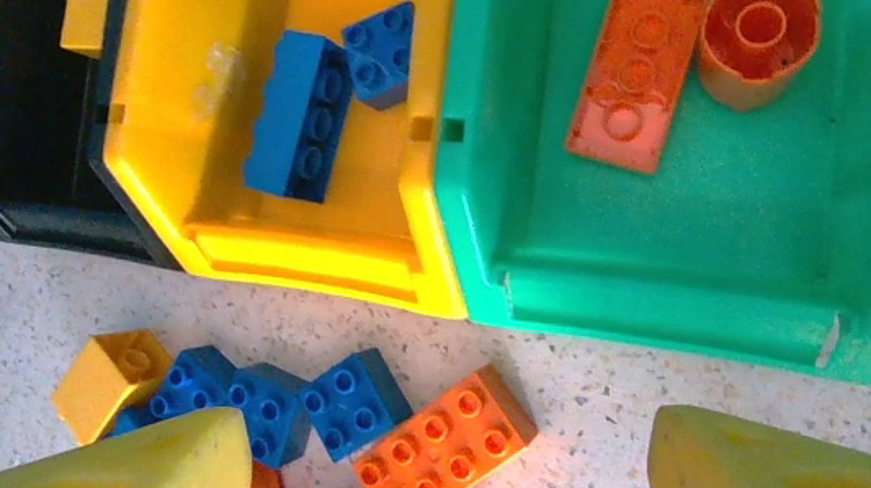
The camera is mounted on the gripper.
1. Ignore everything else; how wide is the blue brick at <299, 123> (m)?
Just about 0.035 m.
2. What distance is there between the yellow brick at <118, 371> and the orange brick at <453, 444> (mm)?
My estimate is 150 mm.
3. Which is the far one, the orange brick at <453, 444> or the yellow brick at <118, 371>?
The yellow brick is farther.
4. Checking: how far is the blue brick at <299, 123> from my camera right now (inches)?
Approximately 9.6 in.
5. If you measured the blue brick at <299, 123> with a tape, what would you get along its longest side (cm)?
I'd put the blue brick at <299, 123> at 6.1 cm.
